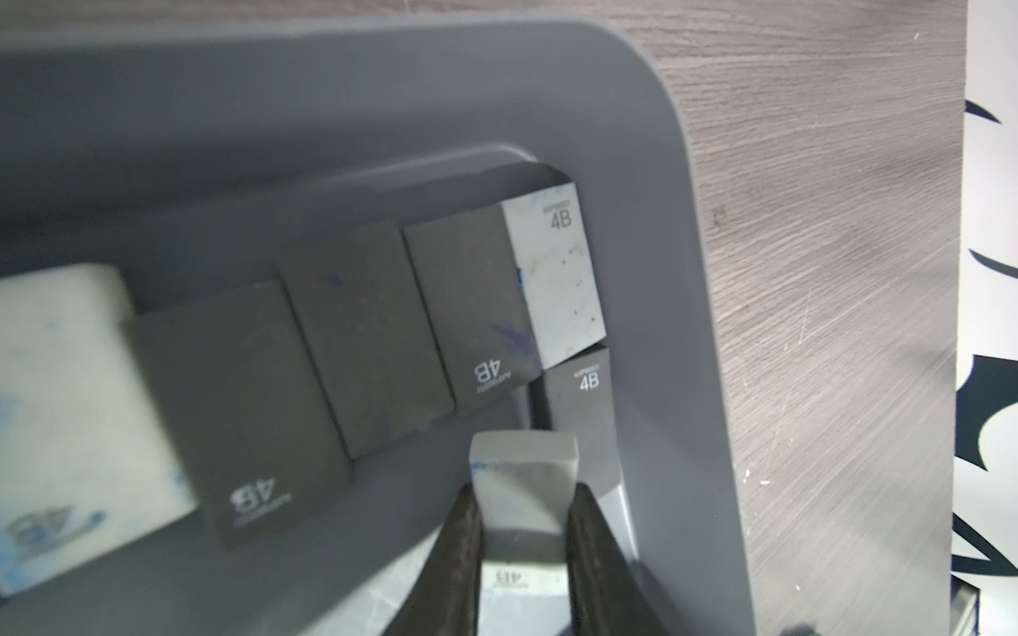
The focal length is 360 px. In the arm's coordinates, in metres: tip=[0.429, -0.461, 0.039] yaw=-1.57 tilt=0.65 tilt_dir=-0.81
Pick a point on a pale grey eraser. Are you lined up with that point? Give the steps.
Pale grey eraser: at (523, 462)
Where the gripper would land, going straight down: (518, 507)
Error right in the image ≈ -0.008 m
Error up in the image ≈ 0.020 m
Image right, in the arm's axes = (cos(yaw), sin(yaw)) = (cos(-1.57), sin(-1.57)) = (0.001, -1.000)
Image up, in the arm's axes = (-sin(yaw), cos(yaw)) = (1.000, 0.001)
Move = error right × image right + error up × image up = -0.008 × (0.001, -1.000) + 0.020 × (1.000, 0.001) = (0.020, 0.008) m
Goal = tip + move = (0.429, -0.461) + (0.020, 0.008) = (0.449, -0.453) m
Distance to move = √(0.020² + 0.008²) = 0.022 m
Lined up (within 0.02 m)? 0.022 ≥ 0.02, so no
